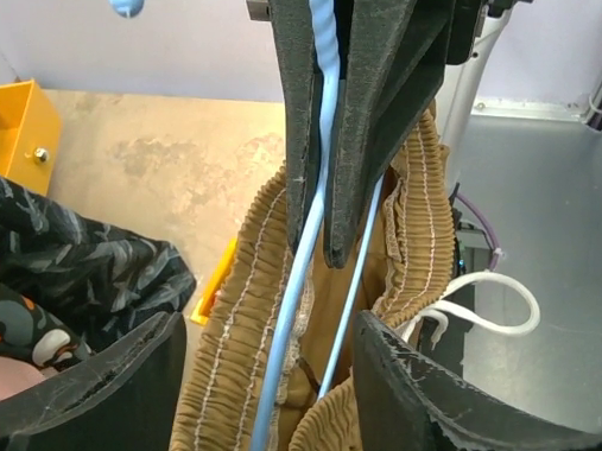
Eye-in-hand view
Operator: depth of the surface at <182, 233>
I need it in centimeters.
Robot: ~75 cm
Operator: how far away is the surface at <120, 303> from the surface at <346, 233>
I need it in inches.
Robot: ~22 in
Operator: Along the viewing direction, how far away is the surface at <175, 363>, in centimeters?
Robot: ~14 cm
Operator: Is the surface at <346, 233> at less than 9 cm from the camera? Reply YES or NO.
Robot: NO
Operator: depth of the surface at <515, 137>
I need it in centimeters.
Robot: ~78 cm
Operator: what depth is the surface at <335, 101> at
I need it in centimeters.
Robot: ~12 cm
